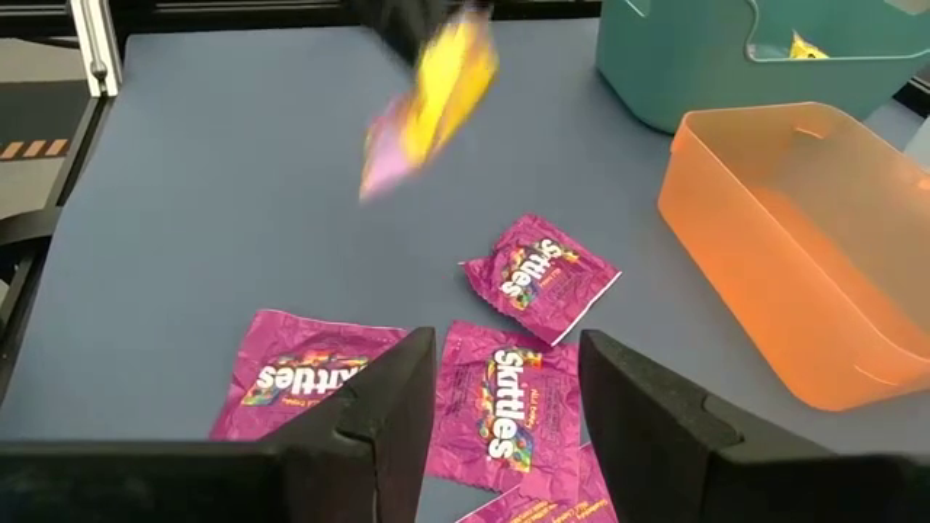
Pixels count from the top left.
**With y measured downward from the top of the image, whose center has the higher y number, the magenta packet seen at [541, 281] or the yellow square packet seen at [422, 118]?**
the magenta packet

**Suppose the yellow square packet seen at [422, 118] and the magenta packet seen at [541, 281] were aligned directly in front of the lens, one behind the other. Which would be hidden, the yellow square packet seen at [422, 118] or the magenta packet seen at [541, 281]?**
the magenta packet

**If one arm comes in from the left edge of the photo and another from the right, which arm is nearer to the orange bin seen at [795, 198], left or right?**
right

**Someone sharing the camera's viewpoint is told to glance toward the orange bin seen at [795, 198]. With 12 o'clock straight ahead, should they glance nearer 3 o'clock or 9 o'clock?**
3 o'clock

